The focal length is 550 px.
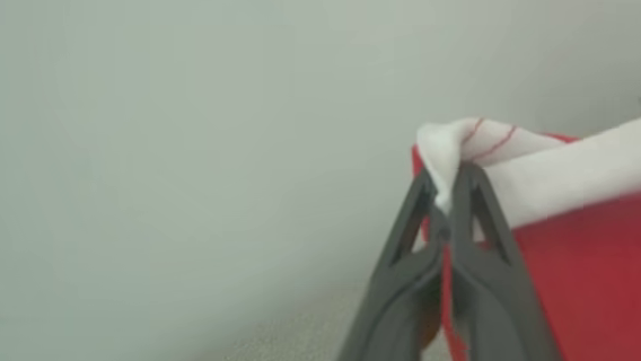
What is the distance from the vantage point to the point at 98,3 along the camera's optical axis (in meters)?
0.40

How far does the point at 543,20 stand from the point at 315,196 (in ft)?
0.80

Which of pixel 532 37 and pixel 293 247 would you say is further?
pixel 293 247

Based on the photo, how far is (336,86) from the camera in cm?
44.1

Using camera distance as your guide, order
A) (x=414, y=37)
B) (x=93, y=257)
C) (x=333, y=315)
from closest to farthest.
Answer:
(x=333, y=315) < (x=414, y=37) < (x=93, y=257)

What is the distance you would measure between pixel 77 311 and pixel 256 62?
276mm

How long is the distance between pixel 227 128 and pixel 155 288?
6.60 inches

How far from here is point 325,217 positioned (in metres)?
0.50

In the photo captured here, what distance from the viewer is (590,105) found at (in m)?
0.46

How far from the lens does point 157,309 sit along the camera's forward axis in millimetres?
531

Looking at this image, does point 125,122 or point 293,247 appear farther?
point 293,247

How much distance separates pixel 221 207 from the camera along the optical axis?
19.12 inches

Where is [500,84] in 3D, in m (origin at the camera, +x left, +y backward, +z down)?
(-0.153, -0.445, -0.083)

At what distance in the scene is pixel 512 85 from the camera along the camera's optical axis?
17.57 inches

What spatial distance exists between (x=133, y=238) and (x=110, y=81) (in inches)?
5.36

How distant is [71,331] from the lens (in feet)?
1.75

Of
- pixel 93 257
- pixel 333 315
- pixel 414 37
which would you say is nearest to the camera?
pixel 333 315

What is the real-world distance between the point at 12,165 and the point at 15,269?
96 millimetres

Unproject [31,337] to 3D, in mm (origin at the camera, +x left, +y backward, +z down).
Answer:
(249, -534, 138)

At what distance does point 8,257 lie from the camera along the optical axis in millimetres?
493

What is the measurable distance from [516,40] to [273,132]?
8.40 inches

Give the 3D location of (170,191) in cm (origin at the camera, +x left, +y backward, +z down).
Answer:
(11.7, -47.5, 0.8)
